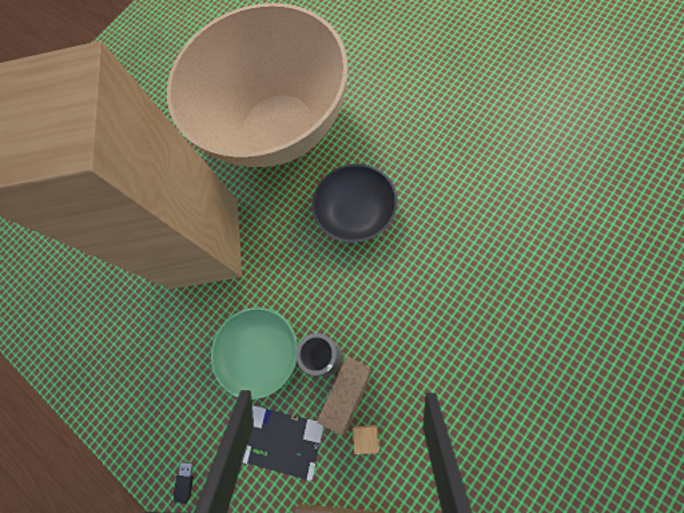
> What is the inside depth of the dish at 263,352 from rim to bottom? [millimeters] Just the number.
13
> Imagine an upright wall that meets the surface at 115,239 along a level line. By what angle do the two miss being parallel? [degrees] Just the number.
0
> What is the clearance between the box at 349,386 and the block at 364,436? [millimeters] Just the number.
6
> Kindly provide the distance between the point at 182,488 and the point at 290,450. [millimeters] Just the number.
113
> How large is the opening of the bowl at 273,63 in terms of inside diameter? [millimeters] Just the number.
192
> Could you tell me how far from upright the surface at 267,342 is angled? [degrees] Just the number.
90
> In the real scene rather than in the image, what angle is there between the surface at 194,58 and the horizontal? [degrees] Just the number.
78
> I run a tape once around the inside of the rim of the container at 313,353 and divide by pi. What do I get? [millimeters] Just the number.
31
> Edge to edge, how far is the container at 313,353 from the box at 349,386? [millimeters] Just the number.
6
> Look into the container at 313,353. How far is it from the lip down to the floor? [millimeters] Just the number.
51
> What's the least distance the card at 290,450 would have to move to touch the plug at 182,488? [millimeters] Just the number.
40
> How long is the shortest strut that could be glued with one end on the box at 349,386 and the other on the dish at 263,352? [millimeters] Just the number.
46
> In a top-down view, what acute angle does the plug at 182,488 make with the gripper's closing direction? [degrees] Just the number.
87
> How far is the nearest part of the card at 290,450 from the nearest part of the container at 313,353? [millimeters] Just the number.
44
